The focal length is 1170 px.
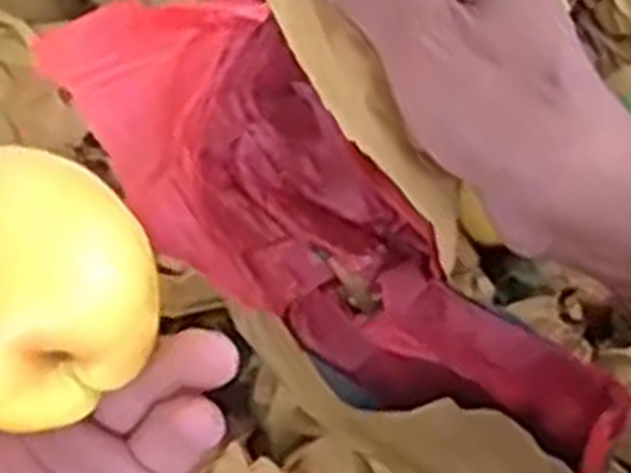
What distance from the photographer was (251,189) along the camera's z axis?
1.152 ft

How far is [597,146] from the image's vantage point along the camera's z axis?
294 millimetres

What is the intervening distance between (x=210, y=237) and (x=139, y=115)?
43mm

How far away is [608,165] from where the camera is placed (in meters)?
0.294

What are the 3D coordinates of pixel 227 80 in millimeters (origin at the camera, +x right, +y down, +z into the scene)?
(-25, -45, 338)

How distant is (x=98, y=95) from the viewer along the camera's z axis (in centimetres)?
32.0

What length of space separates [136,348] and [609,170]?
0.131 m

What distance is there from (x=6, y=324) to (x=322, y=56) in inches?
4.27

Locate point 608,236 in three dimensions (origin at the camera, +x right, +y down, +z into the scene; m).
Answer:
(0.077, 0.000, 0.304)

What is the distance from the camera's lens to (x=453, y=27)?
30.3 centimetres

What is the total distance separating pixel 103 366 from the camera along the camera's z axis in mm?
306

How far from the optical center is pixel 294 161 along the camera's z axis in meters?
0.355

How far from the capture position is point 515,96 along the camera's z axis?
0.974 ft

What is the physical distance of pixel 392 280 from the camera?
34.6 cm

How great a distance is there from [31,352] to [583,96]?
0.503ft

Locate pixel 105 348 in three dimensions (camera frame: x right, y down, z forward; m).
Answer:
(-0.054, 0.029, 0.305)
